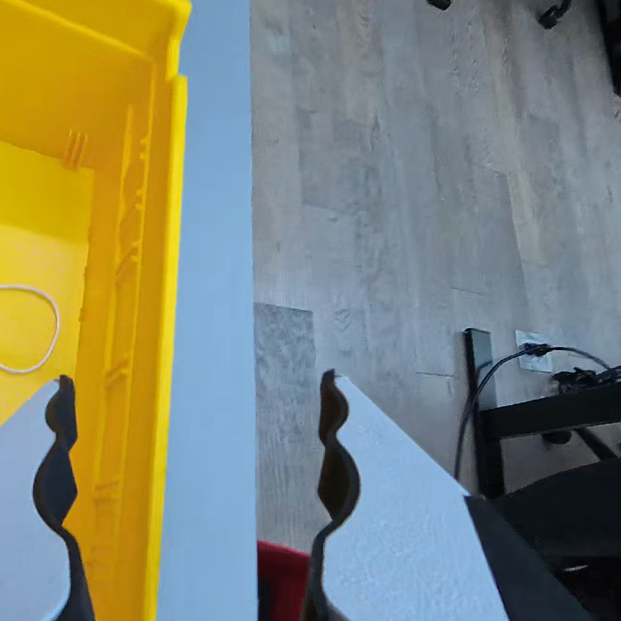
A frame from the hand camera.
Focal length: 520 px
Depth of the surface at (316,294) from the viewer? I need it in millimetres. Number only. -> 1372
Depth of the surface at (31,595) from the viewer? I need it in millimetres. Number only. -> 60
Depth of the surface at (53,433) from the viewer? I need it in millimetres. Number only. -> 95
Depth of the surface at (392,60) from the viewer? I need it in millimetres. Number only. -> 1878
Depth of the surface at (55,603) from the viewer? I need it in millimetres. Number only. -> 59
